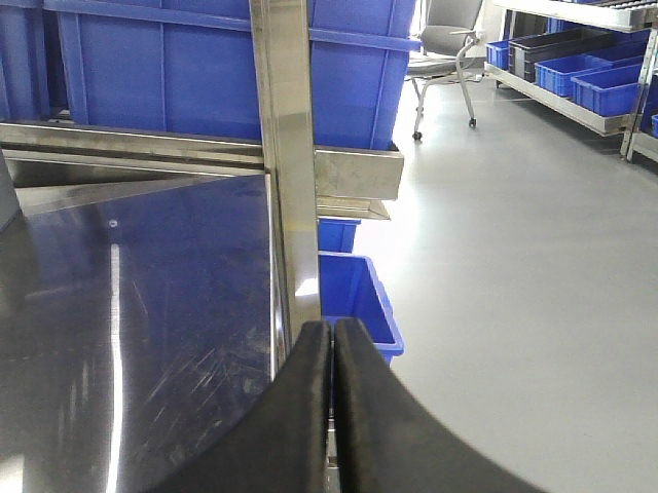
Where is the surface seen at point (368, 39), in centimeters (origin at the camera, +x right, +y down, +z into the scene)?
(5.7, -24.9, 66.2)

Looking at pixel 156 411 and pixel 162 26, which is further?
pixel 162 26

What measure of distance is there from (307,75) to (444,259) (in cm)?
146.8

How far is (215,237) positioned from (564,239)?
190.0 centimetres

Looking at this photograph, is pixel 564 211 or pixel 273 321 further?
pixel 564 211

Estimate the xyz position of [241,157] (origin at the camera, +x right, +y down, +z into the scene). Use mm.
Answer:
(-111, -98, 676)

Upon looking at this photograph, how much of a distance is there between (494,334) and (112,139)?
4.132ft

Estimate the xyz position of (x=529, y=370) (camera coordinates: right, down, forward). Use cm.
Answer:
(56.4, 38.3, 140.1)

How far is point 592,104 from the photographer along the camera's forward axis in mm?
2926

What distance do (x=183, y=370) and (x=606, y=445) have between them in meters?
1.196

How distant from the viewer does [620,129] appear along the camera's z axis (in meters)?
2.880

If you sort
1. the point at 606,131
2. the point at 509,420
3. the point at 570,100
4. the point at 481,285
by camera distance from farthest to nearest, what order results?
the point at 570,100 > the point at 606,131 > the point at 481,285 > the point at 509,420

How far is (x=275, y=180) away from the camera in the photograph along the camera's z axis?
0.653 m

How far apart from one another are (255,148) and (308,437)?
0.629m

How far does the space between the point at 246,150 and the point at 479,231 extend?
5.436 feet

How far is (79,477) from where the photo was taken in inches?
10.52

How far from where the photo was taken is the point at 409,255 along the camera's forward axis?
1.978m

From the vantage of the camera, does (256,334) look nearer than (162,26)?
Yes

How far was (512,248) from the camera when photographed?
2.013 m

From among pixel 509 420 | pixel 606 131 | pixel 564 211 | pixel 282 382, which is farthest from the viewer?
pixel 606 131

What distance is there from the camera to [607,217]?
7.310ft

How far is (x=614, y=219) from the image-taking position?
87.24 inches

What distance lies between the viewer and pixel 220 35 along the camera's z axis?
652 mm
